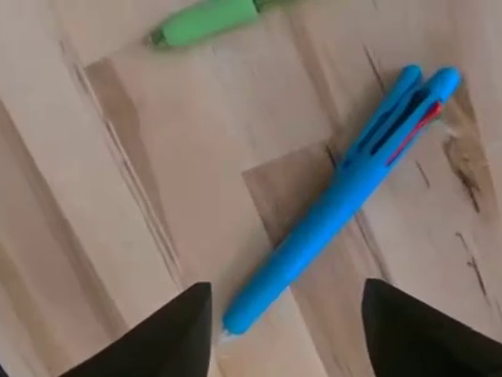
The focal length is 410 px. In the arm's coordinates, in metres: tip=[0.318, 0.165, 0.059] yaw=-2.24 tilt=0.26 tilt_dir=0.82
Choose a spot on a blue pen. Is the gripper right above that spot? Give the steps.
Blue pen: pixel (338, 200)
Spot straight below the gripper: (310, 229)
Error right in the image ≈ 0.010 m
Error up in the image ≈ 0.013 m
Image right, in the arm's axes = (cos(yaw), sin(yaw)) = (cos(-2.24), sin(-2.24)) = (-0.620, -0.784)
Image up, in the arm's axes = (-sin(yaw), cos(yaw)) = (0.784, -0.620)
Move = error right · image right + error up · image up = 0.010 · (-0.620, -0.784) + 0.013 · (0.784, -0.620) = (0.004, -0.016) m
Target = tip + move = (0.318, 0.165) + (0.004, -0.016) = (0.322, 0.149) m
Length of the move = √(0.004² + (-0.016)²) = 0.016 m
Lined up (within 0.02 m)? 0.016 < 0.02, so yes
